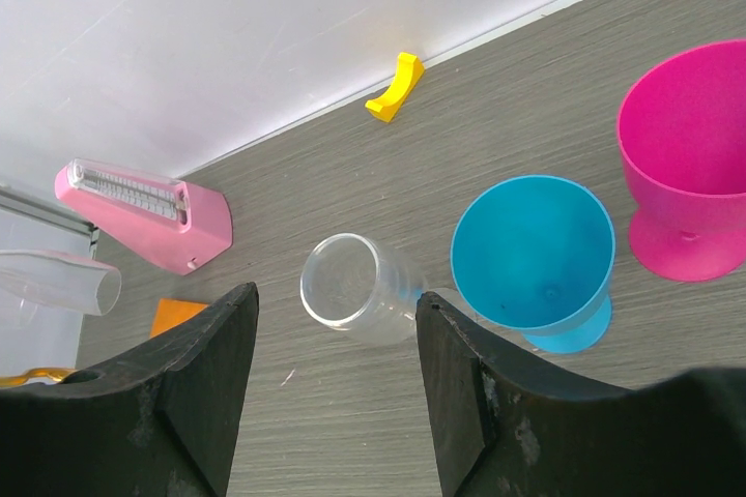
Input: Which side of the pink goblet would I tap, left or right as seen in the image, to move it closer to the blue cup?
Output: right
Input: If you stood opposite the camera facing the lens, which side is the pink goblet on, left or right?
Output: left
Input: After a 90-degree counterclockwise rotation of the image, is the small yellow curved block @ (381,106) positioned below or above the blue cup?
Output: below
